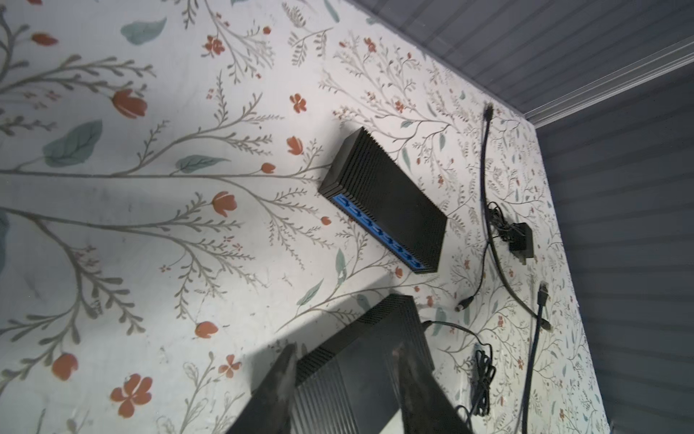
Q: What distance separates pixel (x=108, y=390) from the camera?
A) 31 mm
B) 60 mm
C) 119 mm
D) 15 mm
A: C
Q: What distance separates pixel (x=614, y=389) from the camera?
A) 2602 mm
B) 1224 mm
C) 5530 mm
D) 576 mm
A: D
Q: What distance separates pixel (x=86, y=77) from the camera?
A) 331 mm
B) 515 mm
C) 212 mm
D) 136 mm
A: D
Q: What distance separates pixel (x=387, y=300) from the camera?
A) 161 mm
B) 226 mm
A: B
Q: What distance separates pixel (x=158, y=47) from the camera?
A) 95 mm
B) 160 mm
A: B
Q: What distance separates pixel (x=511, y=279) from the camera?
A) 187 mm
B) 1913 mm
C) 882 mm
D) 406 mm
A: D
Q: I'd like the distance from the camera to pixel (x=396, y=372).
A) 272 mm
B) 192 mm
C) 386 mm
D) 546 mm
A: B
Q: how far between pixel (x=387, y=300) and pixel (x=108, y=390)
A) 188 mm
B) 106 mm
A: A
